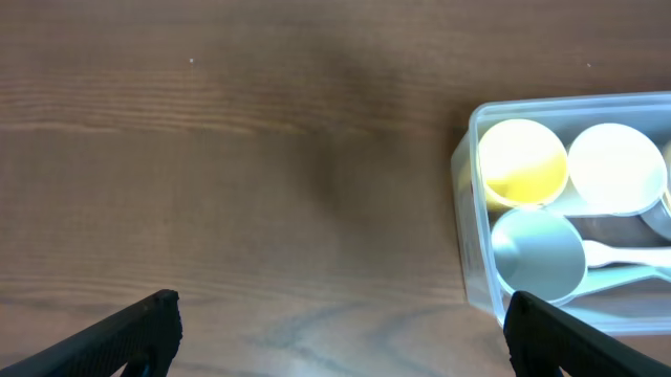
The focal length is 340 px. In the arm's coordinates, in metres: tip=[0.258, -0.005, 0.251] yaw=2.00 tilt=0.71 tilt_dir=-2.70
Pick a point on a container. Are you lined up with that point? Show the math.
Container: pixel (627, 310)
Spot straight below the gripper: (338, 287)
Error right in the image ≈ 0.292 m
Error up in the image ≈ -0.020 m
Image right, in the arm's axes = (cos(yaw), sin(yaw)) = (cos(2.00), sin(2.00)) = (-0.416, 0.909)
Image up, in the arm's axes = (-sin(yaw), cos(yaw)) = (-0.909, -0.416)
Move = error right * image right + error up * image up = 0.292 * (-0.416, 0.909) + (-0.020) * (-0.909, -0.416) = (-0.103, 0.274) m
New position = tip + move = (0.258, -0.005) + (-0.103, 0.274) = (0.155, 0.269) m
Length of the move = sqrt((-0.103)^2 + 0.274^2) = 0.293 m
Lined up (within 0.02 m)? 0.293 >= 0.02, so no
